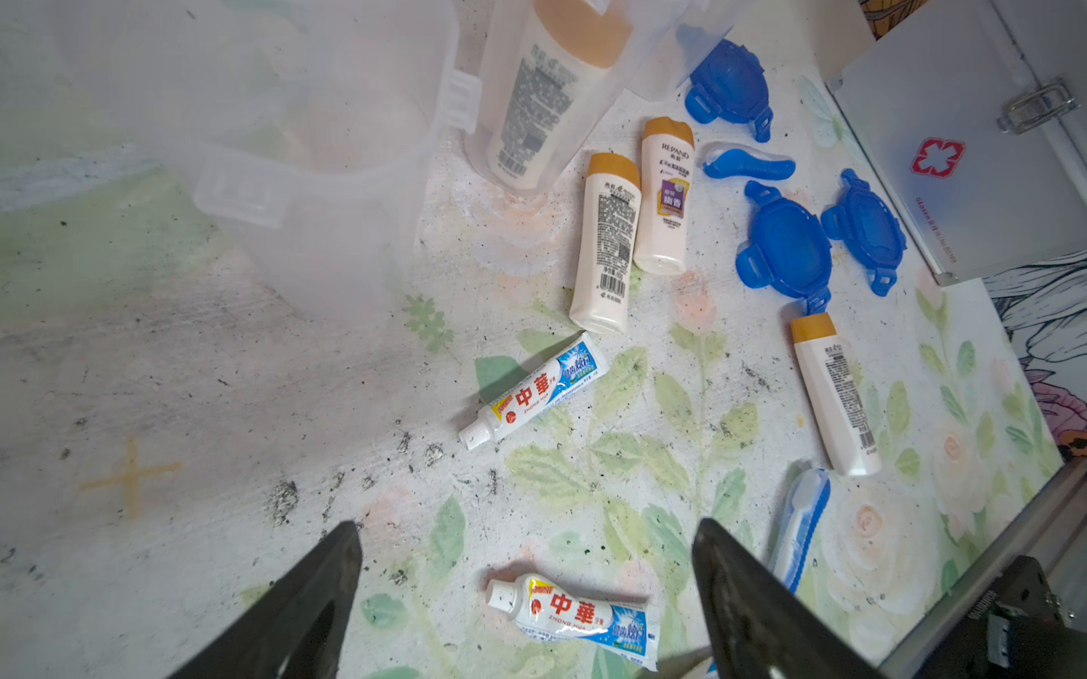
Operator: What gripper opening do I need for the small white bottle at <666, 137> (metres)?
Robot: 0.033 m
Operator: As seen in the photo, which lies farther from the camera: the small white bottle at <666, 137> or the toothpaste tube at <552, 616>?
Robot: the small white bottle
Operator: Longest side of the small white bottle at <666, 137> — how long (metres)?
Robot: 0.122 m
